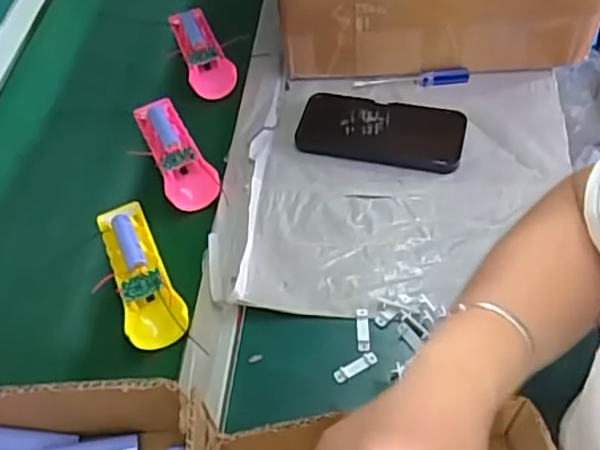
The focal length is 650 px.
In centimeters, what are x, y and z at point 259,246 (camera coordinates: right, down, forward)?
(-3.7, 2.0, 59.2)

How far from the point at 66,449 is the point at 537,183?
45.6 cm

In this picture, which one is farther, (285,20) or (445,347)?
(285,20)

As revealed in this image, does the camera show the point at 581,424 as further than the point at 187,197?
No

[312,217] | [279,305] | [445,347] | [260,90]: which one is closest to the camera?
[445,347]

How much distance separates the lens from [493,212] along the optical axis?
0.59 meters

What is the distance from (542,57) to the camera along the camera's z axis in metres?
0.67

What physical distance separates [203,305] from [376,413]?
10.34 inches

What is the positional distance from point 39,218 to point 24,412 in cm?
29.8

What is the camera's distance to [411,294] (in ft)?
1.81

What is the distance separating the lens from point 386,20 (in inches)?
24.95

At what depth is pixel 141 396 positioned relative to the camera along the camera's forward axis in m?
0.41

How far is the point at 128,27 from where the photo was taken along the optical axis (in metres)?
0.70

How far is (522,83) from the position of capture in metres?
0.69

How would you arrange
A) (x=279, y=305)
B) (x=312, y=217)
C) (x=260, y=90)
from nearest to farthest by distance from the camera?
(x=279, y=305)
(x=312, y=217)
(x=260, y=90)

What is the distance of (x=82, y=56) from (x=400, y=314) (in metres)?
0.43

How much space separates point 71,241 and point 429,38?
0.42 m

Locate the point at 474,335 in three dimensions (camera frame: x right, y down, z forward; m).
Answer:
(0.098, 0.062, 0.365)

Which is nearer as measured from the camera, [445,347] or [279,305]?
[445,347]

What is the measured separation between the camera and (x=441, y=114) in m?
0.67

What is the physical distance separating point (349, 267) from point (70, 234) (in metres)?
0.31

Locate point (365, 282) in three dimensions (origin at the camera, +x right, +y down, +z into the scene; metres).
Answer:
(0.057, 0.050, 0.563)

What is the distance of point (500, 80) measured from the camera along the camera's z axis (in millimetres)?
687
